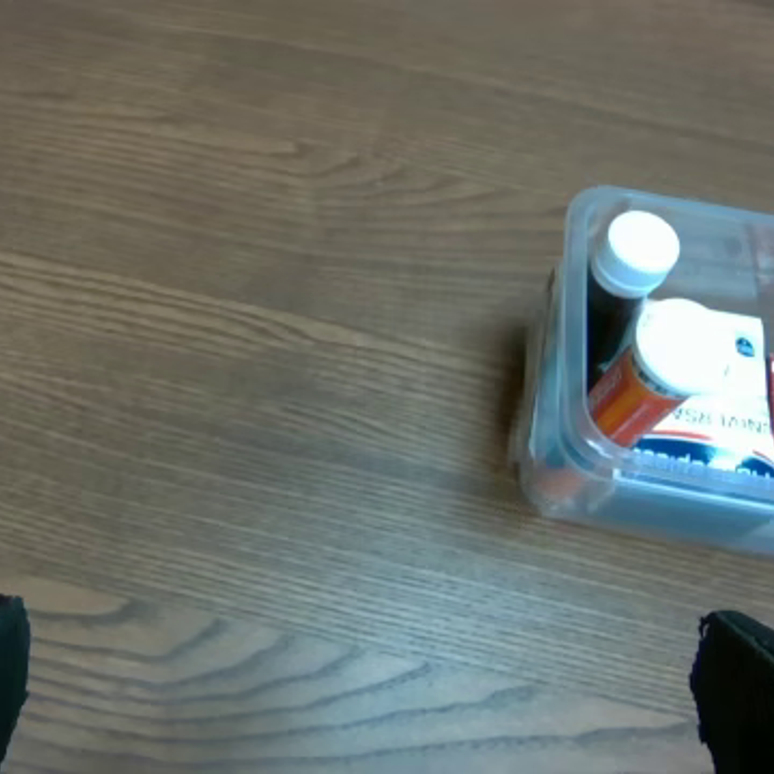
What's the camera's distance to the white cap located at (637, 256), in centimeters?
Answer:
It's roughly 27.3 centimeters from the lens.
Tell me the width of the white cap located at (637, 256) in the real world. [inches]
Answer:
About 1.0 inches across.
